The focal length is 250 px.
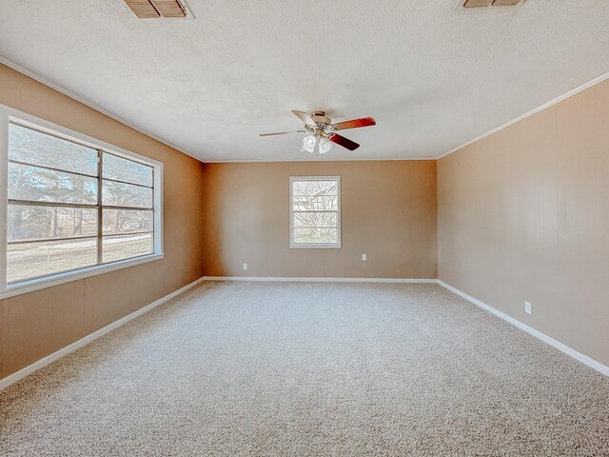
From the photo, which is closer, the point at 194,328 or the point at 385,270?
the point at 194,328

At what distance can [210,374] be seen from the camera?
216 centimetres

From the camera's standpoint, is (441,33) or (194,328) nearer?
(441,33)

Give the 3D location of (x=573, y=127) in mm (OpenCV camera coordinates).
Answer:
(2557, -964, 2408)

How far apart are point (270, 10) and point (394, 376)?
9.05 feet

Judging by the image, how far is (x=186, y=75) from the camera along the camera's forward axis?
2137 mm

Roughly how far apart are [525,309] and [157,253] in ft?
16.4

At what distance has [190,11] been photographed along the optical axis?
4.85ft

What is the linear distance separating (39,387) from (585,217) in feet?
15.9

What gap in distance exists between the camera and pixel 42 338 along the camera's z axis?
2258 mm

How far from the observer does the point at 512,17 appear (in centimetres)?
152

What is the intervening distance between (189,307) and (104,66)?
3042 mm

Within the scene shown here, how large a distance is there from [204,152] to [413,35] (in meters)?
3.95

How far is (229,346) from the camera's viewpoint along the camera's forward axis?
2646 mm

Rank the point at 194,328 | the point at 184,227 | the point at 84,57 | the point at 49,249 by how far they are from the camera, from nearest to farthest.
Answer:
the point at 84,57, the point at 49,249, the point at 194,328, the point at 184,227

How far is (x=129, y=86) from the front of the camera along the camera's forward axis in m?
2.32

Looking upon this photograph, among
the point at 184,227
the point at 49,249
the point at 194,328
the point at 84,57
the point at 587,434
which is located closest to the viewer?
the point at 587,434

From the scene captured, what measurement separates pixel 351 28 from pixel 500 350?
311cm

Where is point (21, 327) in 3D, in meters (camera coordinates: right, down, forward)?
(-2.35, 0.83, 2.10)

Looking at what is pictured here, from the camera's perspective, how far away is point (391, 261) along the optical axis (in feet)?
17.1

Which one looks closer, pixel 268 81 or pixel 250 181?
pixel 268 81

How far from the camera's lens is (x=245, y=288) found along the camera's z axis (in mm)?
4809

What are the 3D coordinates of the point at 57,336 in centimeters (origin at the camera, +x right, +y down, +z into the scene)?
(-233, 102, 239)
